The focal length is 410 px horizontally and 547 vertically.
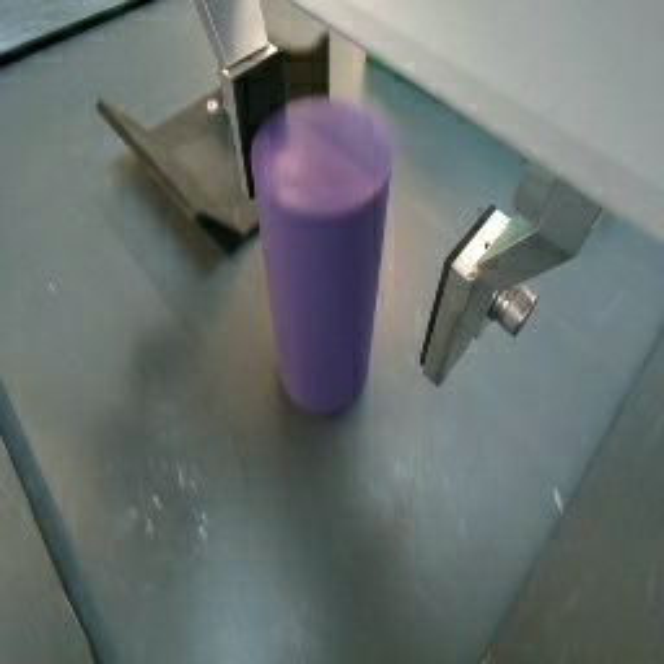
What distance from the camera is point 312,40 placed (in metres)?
0.24

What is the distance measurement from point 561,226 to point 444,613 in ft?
0.43

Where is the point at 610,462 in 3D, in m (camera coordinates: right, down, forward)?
(0.129, 0.044, 0.181)

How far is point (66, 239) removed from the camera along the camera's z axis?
26.5 centimetres

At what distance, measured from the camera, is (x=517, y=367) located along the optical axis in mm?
219

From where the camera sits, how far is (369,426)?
204 millimetres

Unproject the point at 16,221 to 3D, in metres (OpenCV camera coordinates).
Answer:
(-0.210, -0.056, 0.273)

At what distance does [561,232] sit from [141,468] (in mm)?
188

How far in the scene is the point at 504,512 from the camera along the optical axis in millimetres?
184

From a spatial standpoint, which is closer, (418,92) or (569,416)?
(569,416)

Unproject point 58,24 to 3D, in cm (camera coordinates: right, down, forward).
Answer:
(-25.3, -22.0, 38.2)

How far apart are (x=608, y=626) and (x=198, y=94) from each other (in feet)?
1.21

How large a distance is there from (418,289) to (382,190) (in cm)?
11.5

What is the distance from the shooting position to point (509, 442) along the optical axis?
200 millimetres

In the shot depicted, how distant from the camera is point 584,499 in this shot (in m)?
0.18

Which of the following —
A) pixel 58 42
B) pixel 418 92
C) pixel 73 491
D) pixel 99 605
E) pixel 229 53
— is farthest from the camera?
pixel 58 42

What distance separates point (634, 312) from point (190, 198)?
0.26m

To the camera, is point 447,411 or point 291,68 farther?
point 291,68

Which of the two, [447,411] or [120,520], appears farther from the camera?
[447,411]

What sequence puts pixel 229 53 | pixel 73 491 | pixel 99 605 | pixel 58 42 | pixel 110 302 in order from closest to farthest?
pixel 229 53 < pixel 99 605 < pixel 73 491 < pixel 110 302 < pixel 58 42

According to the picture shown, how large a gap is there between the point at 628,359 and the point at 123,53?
441 millimetres

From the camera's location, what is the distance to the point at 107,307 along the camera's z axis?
24.0 cm

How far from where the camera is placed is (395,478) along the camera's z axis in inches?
7.55
